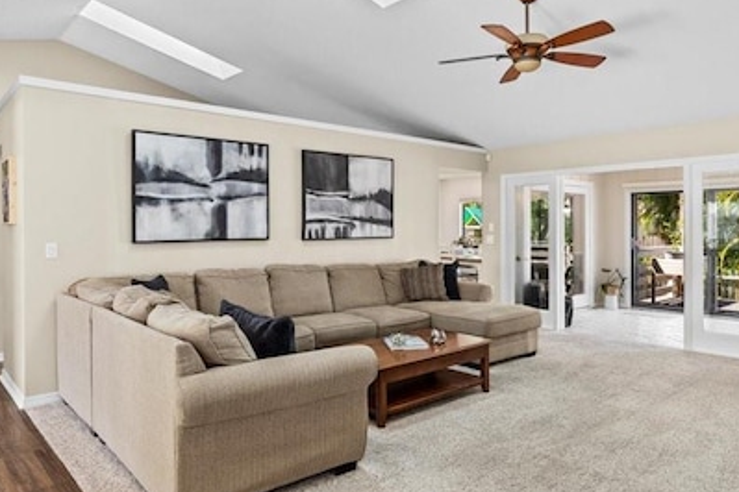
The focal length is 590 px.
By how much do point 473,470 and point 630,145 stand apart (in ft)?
15.0

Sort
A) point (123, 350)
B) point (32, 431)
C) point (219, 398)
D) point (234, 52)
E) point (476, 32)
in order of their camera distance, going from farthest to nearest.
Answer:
point (234, 52)
point (476, 32)
point (32, 431)
point (123, 350)
point (219, 398)

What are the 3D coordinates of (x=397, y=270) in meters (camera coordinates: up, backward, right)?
(-0.27, -6.37, 0.31)

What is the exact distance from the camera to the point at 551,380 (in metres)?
4.78

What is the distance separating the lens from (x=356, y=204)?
20.8ft

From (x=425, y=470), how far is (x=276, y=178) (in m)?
3.43

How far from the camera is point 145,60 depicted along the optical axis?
6.51m

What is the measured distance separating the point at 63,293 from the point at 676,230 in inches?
329

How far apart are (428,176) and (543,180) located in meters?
1.46

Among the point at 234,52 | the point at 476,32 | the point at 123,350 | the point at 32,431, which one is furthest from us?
the point at 234,52

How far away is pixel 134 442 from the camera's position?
291 cm

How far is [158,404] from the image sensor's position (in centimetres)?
263

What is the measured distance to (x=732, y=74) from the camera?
4.63 meters

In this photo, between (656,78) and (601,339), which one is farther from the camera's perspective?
(601,339)

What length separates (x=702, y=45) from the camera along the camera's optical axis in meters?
4.23

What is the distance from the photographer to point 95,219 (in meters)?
4.64

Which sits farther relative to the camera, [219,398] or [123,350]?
[123,350]

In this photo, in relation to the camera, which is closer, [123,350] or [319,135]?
[123,350]

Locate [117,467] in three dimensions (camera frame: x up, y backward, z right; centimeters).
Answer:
(-117, -323, -133)

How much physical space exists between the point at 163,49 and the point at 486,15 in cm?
356

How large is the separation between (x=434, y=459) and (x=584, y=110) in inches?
162

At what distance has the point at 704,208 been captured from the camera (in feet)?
19.2

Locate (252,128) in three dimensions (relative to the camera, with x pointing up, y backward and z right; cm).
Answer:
(110, -552, -107)
